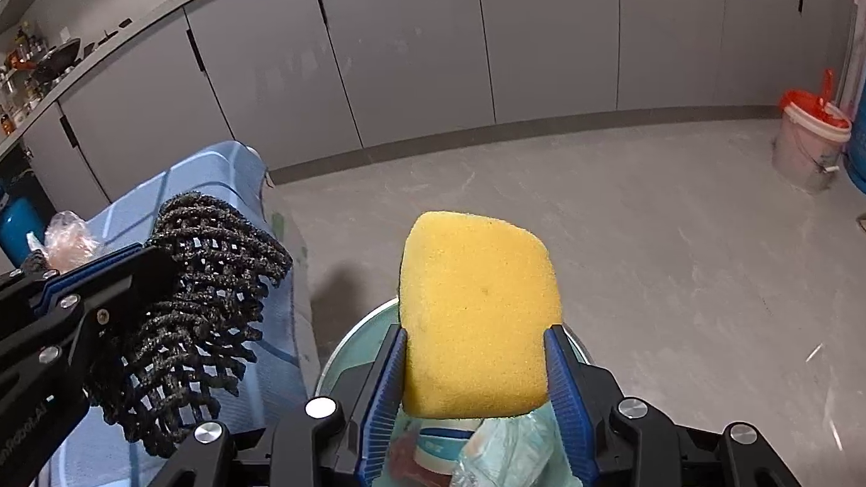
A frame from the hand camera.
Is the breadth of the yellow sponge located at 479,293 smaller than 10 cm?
yes
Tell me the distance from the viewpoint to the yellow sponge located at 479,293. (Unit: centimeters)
12.3 cm
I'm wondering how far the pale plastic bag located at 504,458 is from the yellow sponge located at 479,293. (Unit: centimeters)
29.3 cm
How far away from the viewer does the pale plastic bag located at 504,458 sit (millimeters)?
338 mm
